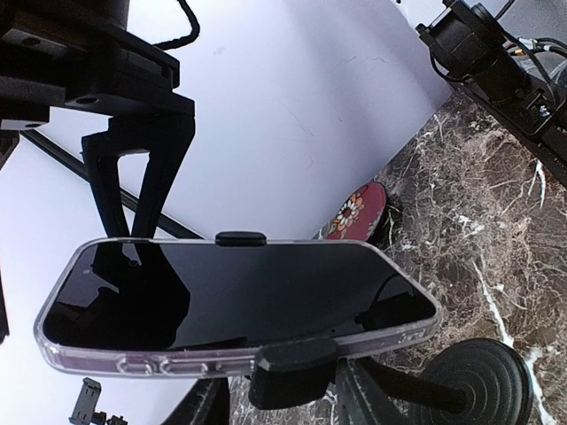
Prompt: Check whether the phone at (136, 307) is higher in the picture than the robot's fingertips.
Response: Yes

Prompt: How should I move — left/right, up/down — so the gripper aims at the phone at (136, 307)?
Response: Left 4.8 cm, then up 2.2 cm

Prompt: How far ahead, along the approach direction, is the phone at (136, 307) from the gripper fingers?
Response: Approx. 0.7 cm

